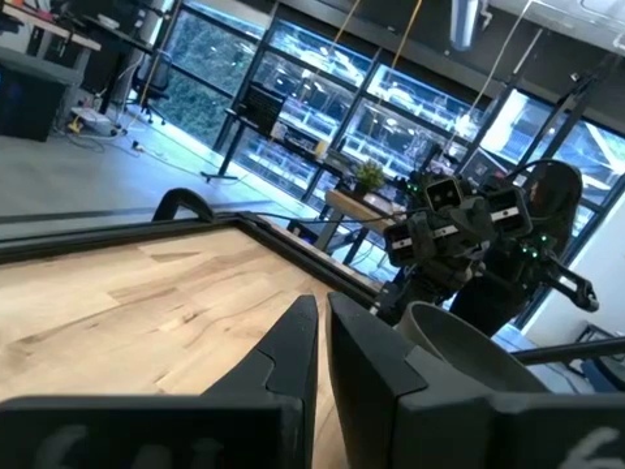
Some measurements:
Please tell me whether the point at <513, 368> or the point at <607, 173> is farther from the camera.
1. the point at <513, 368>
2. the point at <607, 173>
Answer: 2. the point at <607, 173>
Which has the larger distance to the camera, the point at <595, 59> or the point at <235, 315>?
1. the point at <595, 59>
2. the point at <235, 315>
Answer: 1. the point at <595, 59>
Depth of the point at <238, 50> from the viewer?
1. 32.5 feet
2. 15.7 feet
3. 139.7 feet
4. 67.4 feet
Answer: 2. 15.7 feet
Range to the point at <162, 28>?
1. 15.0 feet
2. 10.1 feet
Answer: 1. 15.0 feet
